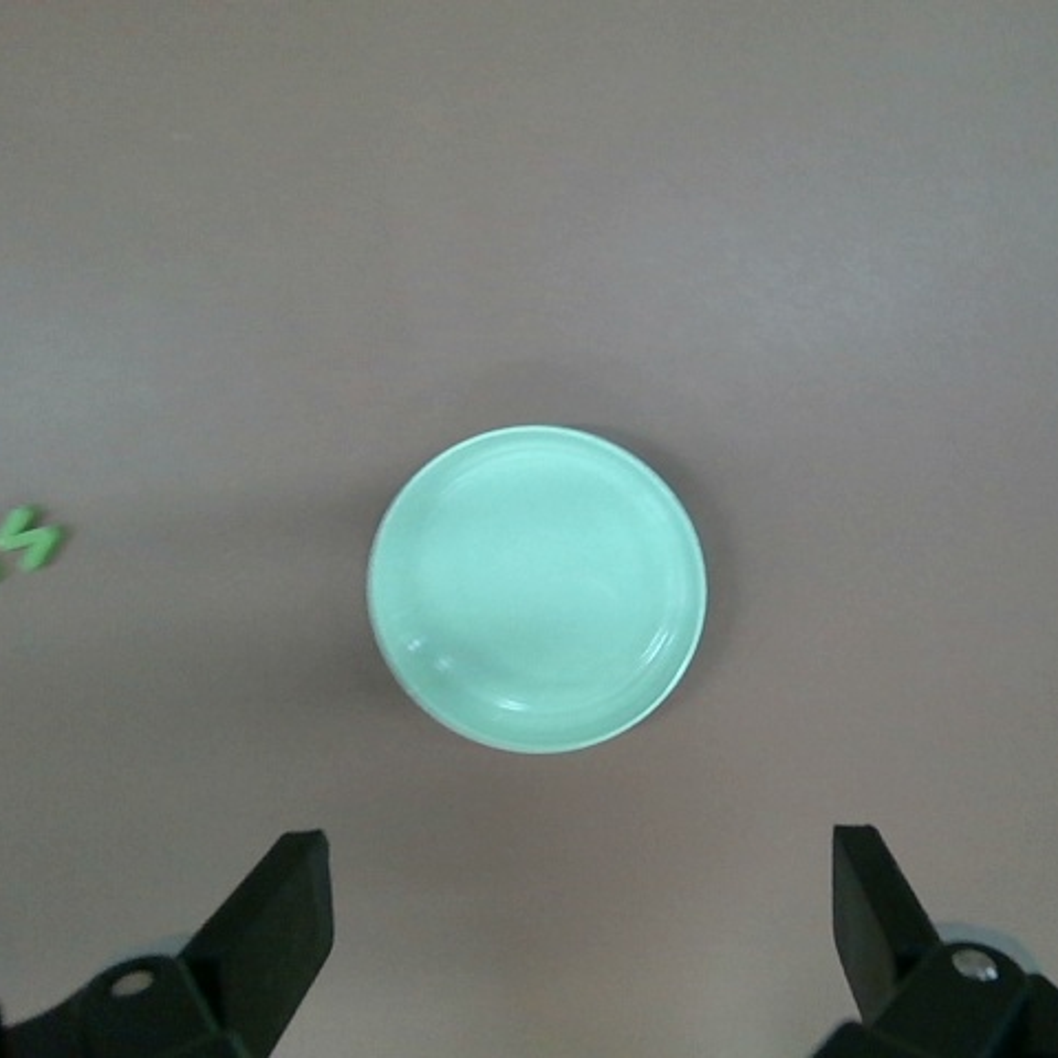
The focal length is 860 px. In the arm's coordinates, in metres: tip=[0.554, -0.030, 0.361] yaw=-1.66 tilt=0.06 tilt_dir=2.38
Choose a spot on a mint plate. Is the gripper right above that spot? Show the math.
Mint plate: pixel (534, 589)
Spot straight below the gripper: (637, 533)
Offset right in the image ≈ -0.063 m
Offset up in the image ≈ -0.035 m
Image right, in the arm's axes = (cos(yaw), sin(yaw)) = (cos(-1.66), sin(-1.66)) = (-0.089, -0.996)
Image up, in the arm's axes = (-sin(yaw), cos(yaw)) = (0.996, -0.089)
Move = offset right × image right + offset up × image up = -0.063 × (-0.089, -0.996) + (-0.035) × (0.996, -0.089) = (-0.029, 0.066) m
Goal = tip + move = (0.554, -0.030) + (-0.029, 0.066) = (0.525, 0.036) m
Length of the move = √((-0.029)² + 0.066²) = 0.072 m
Lined up (within 0.02 m)? 0.072 ≥ 0.02, so no
